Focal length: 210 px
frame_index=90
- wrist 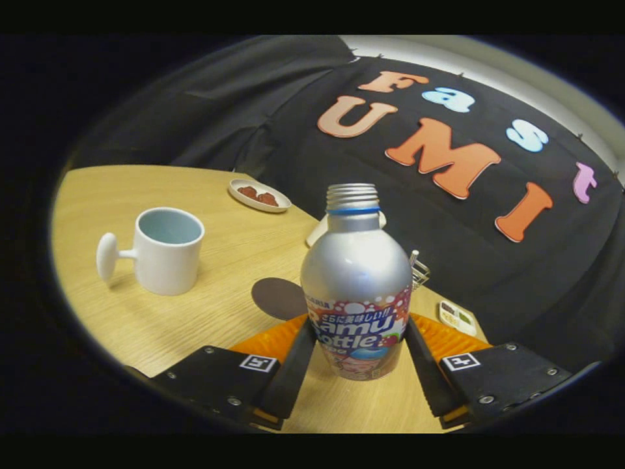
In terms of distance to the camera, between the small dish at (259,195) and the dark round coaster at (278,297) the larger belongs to the small dish.
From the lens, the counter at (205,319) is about 7.4 in away.
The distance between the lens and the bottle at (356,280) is 3.8 in.
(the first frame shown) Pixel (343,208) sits 4.1 in from the camera.
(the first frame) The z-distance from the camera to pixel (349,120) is 32.2 in.
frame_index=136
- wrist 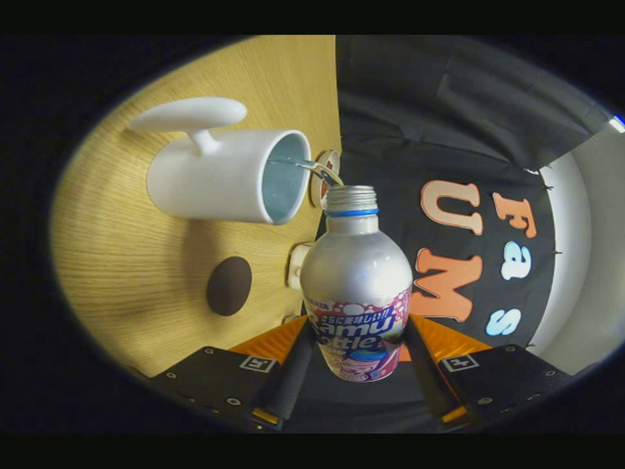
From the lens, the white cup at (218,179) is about 3.9 in away.
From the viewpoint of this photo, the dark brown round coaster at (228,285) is 9.3 in away.
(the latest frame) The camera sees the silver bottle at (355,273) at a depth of 3.8 in.
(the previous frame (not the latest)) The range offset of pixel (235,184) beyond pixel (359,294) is 19.8 in.
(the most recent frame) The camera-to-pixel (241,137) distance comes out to 3.9 in.
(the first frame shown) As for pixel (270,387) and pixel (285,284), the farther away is pixel (285,284).
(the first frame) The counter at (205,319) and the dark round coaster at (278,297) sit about 4.9 in from each other.
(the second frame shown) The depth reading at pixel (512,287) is 22.2 in.
